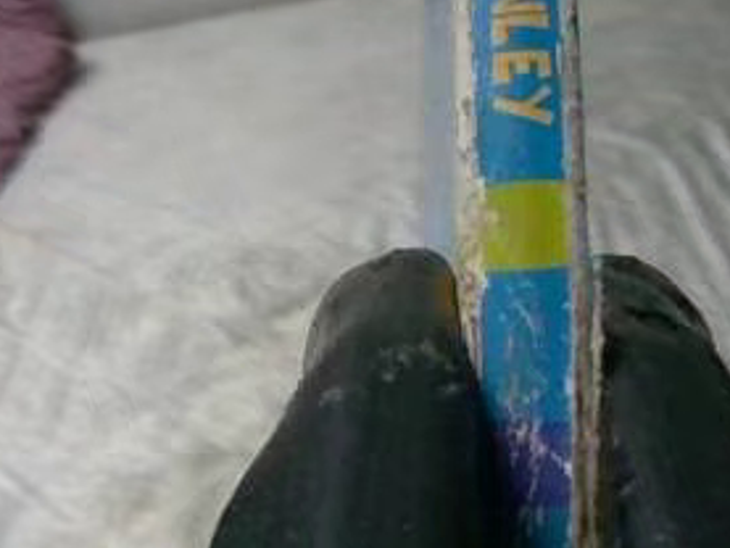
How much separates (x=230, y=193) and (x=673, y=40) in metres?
0.477

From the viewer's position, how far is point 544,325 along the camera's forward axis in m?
0.073

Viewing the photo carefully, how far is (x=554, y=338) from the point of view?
7.2cm

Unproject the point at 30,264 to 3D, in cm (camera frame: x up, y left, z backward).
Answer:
(0.9, 29.6, -97.1)

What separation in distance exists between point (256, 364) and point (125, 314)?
151mm

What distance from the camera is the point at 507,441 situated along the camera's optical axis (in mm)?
71

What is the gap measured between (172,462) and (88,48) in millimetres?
898

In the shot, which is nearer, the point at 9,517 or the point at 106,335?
the point at 9,517

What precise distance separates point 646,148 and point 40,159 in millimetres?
642

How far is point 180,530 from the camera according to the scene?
2.118 ft

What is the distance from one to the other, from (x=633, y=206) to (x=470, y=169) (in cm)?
78.5

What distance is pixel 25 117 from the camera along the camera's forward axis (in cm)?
123.3

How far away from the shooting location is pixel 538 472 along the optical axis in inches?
2.72

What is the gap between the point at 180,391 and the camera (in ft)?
2.500

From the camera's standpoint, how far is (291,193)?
3.190 feet

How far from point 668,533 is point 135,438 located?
0.698 metres

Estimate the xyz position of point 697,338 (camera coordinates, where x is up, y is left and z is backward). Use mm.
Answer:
(-5, -25, -79)

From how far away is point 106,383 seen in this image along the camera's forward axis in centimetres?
79.2

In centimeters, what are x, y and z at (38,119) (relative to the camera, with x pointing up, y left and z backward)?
(17.9, 37.6, -125.8)
